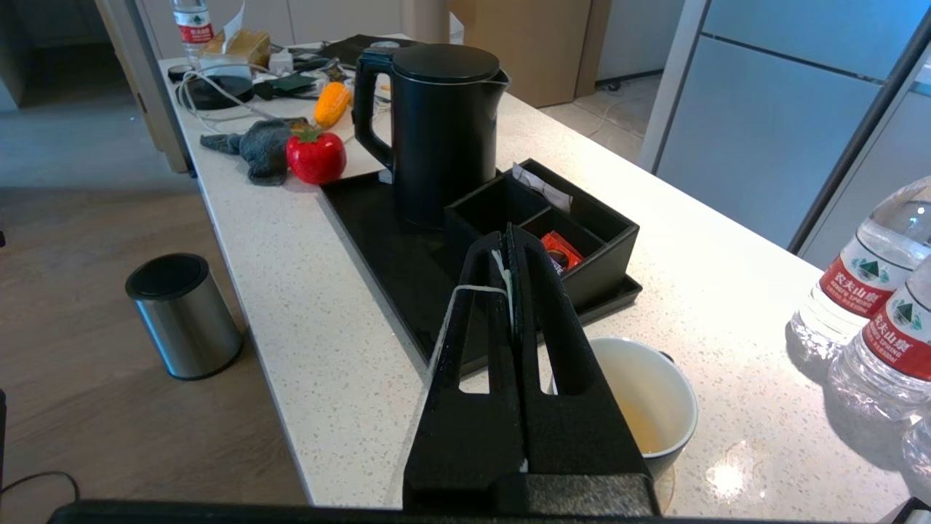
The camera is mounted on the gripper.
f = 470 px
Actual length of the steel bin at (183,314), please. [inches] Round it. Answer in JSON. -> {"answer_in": 15}
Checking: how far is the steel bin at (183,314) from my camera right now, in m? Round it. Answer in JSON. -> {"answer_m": 1.32}
